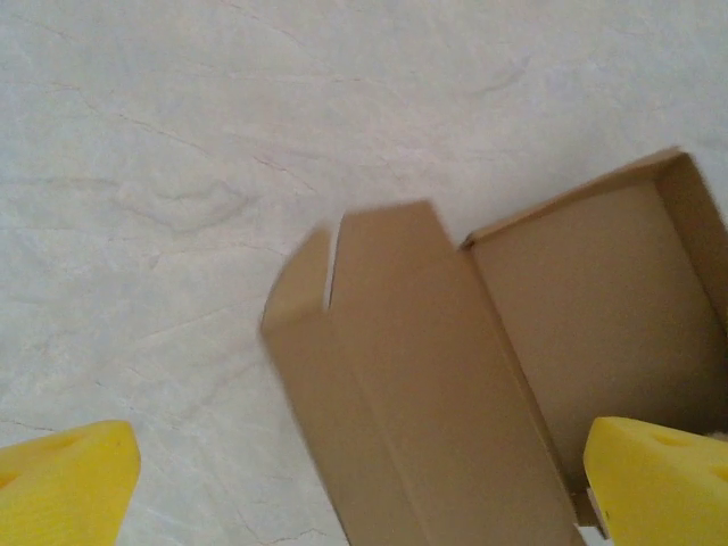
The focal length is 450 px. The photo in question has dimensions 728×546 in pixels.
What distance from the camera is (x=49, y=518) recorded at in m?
0.068

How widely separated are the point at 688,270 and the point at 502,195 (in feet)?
0.493

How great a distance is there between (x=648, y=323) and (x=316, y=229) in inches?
10.07

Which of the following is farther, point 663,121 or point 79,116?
point 663,121

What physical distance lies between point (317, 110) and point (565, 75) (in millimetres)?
203

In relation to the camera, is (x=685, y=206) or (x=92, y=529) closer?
(x=92, y=529)

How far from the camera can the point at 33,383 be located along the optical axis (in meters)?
0.295

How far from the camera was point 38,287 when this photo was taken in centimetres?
30.2

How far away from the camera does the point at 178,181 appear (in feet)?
1.046

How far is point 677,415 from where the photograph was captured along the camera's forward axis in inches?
12.81

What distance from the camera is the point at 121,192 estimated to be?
314 mm

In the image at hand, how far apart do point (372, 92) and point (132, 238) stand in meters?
0.206

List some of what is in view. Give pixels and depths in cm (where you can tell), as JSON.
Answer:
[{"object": "shallow tray", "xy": [592, 330], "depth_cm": 32.8}, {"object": "long lid panel", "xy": [421, 377]}]

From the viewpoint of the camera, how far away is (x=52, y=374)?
0.297 meters

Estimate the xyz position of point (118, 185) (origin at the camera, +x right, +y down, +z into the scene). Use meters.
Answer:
(-0.169, -0.063, 0.314)

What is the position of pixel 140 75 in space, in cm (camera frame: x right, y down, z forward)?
(-15.9, -14.6, 32.5)

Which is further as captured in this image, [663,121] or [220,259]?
[663,121]

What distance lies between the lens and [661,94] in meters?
0.364
